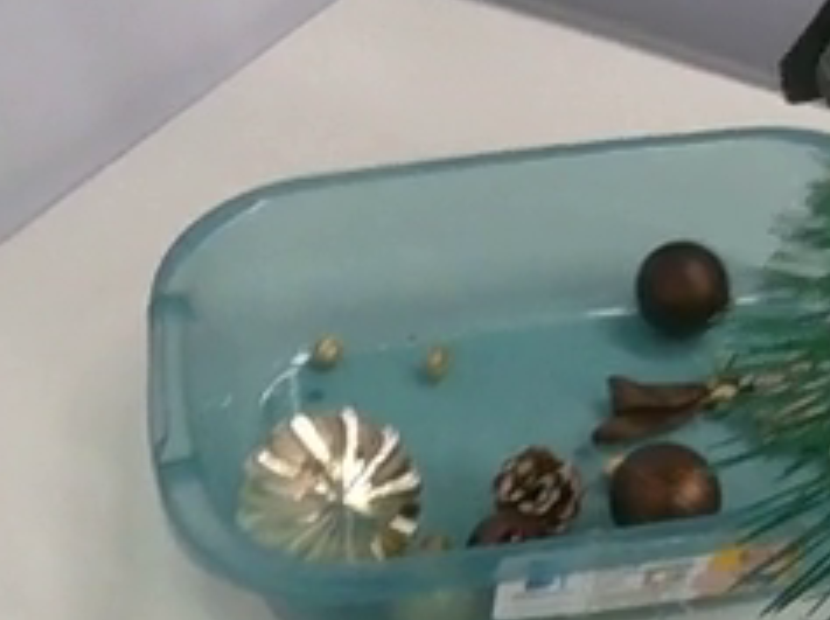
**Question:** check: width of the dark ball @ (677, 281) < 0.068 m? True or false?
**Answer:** True

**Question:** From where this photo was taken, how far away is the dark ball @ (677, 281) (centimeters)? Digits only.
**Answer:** 66.7

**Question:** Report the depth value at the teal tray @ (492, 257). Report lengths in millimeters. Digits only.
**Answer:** 681

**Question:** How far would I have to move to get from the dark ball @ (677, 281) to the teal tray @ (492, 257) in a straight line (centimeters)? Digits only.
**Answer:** 9.2

